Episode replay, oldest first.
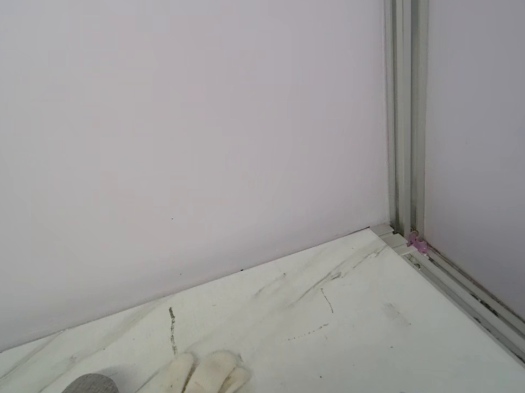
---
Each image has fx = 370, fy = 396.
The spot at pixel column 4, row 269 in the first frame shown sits forty centimetres from the camera.
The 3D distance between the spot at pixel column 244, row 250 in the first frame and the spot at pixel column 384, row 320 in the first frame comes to nineteen centimetres.
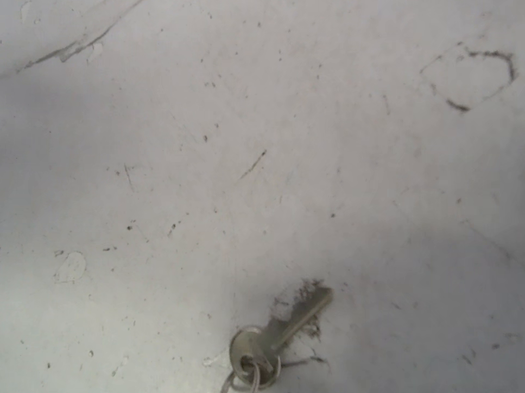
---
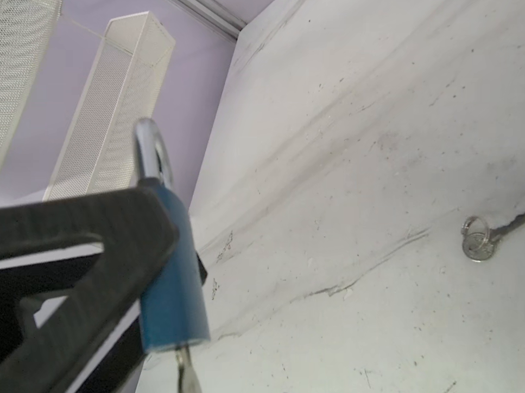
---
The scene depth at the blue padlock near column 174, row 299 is eight centimetres.
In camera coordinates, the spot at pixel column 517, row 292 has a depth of twenty-two centimetres.
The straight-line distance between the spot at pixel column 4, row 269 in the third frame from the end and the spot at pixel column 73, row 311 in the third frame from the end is ten centimetres.
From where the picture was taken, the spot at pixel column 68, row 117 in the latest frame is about fifty-seven centimetres away.
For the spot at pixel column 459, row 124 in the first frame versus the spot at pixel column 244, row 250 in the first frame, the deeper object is the spot at pixel column 244, row 250 in the first frame.
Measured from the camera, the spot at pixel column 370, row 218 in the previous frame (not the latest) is thirteen centimetres away.
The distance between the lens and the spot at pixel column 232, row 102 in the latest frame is sixty-five centimetres.
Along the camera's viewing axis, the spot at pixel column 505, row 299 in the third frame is twenty-two centimetres out.
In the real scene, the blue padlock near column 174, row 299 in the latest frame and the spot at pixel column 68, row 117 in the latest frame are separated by sixty centimetres, point to point.
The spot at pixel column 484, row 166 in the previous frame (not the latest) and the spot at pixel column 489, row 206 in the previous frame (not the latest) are one centimetre apart.
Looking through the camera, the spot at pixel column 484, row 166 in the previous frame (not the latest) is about twelve centimetres away.
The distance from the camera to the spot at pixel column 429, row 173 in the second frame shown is twelve centimetres.
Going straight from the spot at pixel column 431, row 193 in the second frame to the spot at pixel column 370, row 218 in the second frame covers two centimetres.
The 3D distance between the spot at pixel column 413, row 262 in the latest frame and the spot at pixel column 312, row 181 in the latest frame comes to fourteen centimetres.
